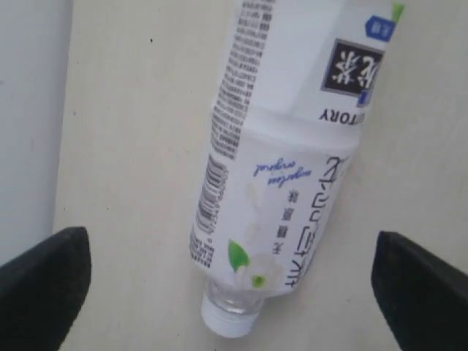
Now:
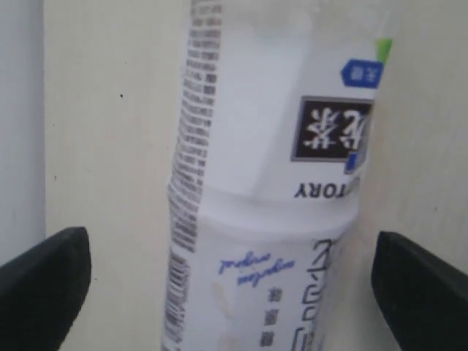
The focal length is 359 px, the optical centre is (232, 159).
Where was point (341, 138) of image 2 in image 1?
[358, 77]
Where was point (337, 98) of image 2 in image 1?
[360, 45]
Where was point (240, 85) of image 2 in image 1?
[290, 26]
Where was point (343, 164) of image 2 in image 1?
[356, 99]
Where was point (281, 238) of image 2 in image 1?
[304, 150]
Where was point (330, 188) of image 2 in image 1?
[345, 116]
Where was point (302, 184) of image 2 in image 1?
[326, 110]
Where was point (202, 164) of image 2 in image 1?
[251, 87]
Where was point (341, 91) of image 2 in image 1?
[364, 40]
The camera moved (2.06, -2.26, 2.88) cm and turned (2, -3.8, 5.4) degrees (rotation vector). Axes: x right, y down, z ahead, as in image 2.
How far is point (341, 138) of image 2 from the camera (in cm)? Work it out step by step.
In image 1: (358, 77)
Lens distortion: small
Without the rotation = (358, 77) rotated by (-2, 3.8, -5.4) degrees = (376, 75)
Disparity in y = 75 − 138 = -63 px
Pixels from centre = 75 − 159 = -84 px
Depth = (focal length × move down − pixels from centre × move ahead) / disparity = (359 × (-2.26) − (-84) × 2.88) / (-63) = (-811.34 − (-241.92)) / (-63) = -569.42 / (-63) = 9.0 cm
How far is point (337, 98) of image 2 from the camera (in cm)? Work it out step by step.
In image 1: (360, 45)
Lens distortion: small
Without the rotation = (360, 45) rotated by (-2, 3.8, -5.4) degrees = (375, 43)
Disparity in y = 43 − 98 = -55 px
Pixels from centre = 43 − 159 = -116 px
Depth = (focal length × move down − pixels from centre × move ahead) / disparity = (359 × (-2.26) − (-116) × 2.88) / (-55) = (-811.34 − (-334.08)) / (-55) = -477.26 / (-55) = 8.7 cm
